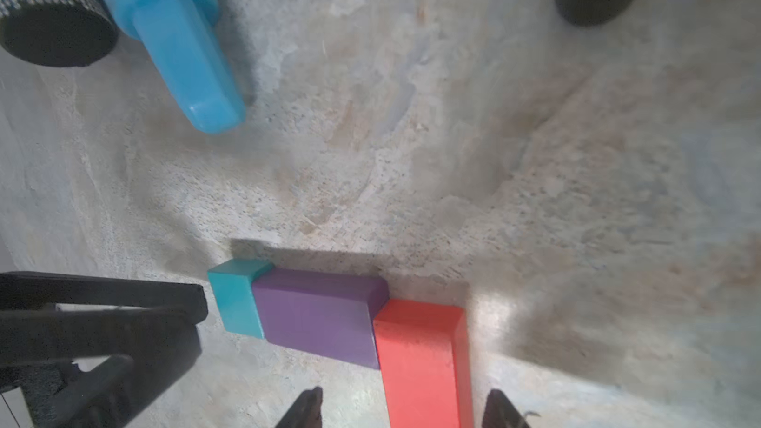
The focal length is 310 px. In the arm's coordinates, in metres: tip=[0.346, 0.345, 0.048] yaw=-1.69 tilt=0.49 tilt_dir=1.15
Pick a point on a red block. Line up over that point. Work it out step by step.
Red block: at (421, 354)
Spot straight below the gripper: (421, 370)
Gap right in the picture ≈ 0.000 m
Gap up in the picture ≈ 0.006 m
Picture right, in the arm's axes = (cos(yaw), sin(yaw)) = (cos(-1.69), sin(-1.69)) = (-0.119, -0.993)
Picture up, in the arm's axes = (-sin(yaw), cos(yaw)) = (0.993, -0.119)
Move = gap right × picture right + gap up × picture up = 0.000 × (-0.119, -0.993) + 0.006 × (0.993, -0.119) = (0.006, -0.001) m
New position = tip + move = (0.346, 0.345) + (0.006, -0.001) = (0.352, 0.344) m
Length of the move = √(0.006² + (-0.001)²) = 0.006 m
Lined up before the move (within 0.02 m)? 0.006 < 0.02, so yes
